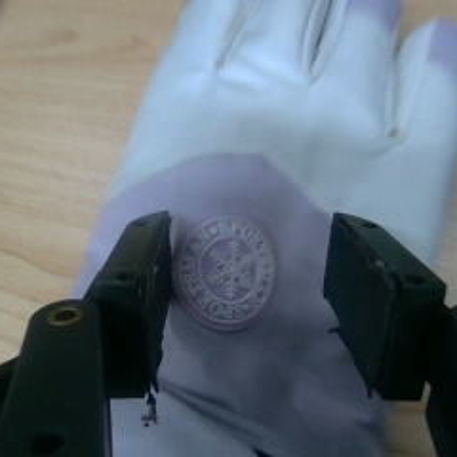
### Determine the vector, in cm, from the camera's origin to the glove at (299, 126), with components along x right, y down, z forward.
[2.5, -2.8, 11.3]

### Give the round embossed badge's coordinates in the camera frame, in cm, with axes x right, y down, z forward.
[0.4, 0.8, 9.8]

